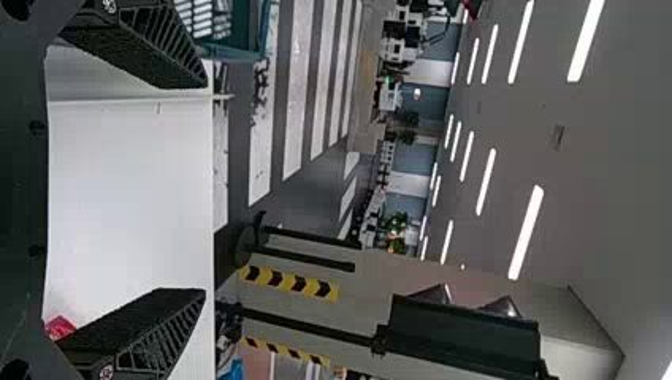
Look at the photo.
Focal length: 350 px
**Question:** Which one is farther, camera-wise: the point at (320,117) or the point at (408,197)?
**Answer:** The point at (408,197).

**Question:** Could you estimate how far the point at (252,366) is from the camera?
**Answer:** 3.20 meters.

**Question:** Which lies at a shorter distance from the camera: the point at (357,41) or the point at (622,198)?
**Answer:** The point at (622,198).

**Question:** Depth to the point at (649,174), please.
**Answer:** 2.26 meters.

**Question:** Camera distance of the point at (265,331)?
**Answer:** 2.78 meters.

**Question:** For the log: distance between the point at (252,366) and the point at (622,198)?
**Answer:** 3.35 meters.

